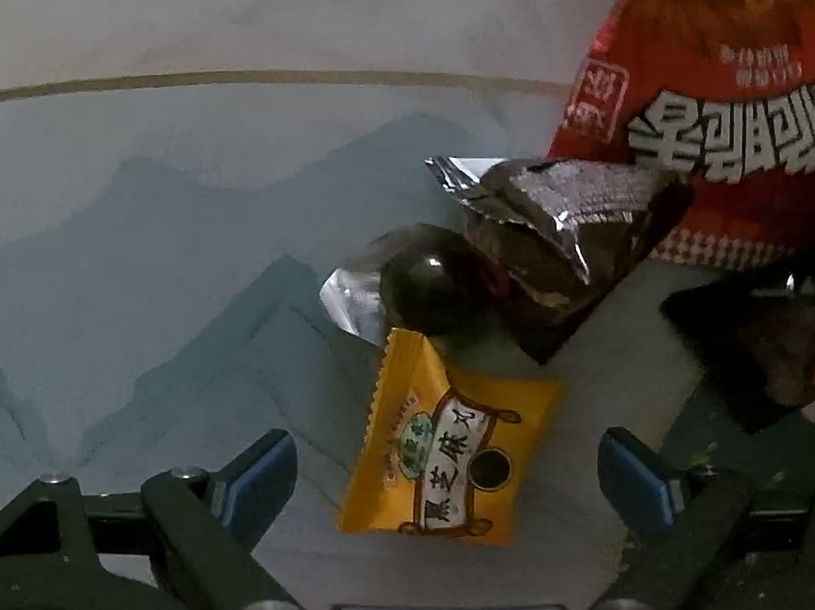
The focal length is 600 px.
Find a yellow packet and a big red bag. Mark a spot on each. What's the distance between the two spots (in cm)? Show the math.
Yellow packet: pixel (453, 436), depth ≈ 14.3 cm
Big red bag: pixel (746, 39), depth ≈ 12.5 cm
Difference across the image ≈ 12.1 cm
Depth difference = 14.3 − 12.5 = 1.8 cm
Straight-line distance = √(difference across the image² + depth difference²) = √(12.1² + 1.8²) = 12.2 cm
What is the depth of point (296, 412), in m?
0.161
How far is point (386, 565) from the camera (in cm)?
16.7
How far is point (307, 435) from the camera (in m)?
0.162
